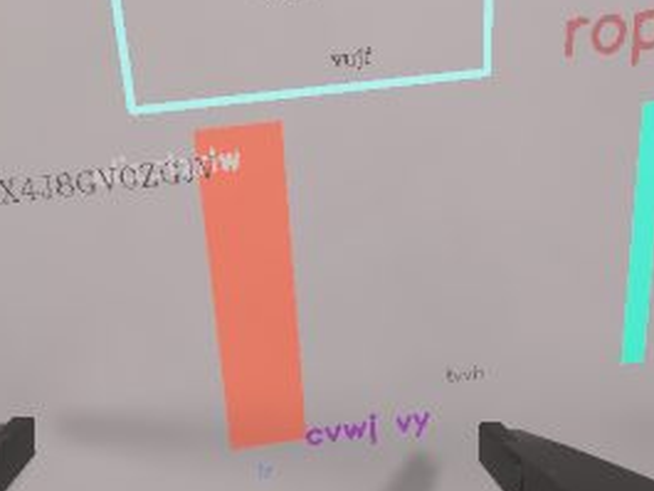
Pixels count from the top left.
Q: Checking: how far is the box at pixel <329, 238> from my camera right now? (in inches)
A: 5.4 inches.
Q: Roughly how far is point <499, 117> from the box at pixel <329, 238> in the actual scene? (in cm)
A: 4.3 centimeters.
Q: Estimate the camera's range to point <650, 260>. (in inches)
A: 6.2 inches.
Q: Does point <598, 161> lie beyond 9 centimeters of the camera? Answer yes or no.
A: Yes.
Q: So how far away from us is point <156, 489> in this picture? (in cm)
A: 14.9 centimeters.
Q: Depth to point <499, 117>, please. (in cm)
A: 13.8 centimeters.
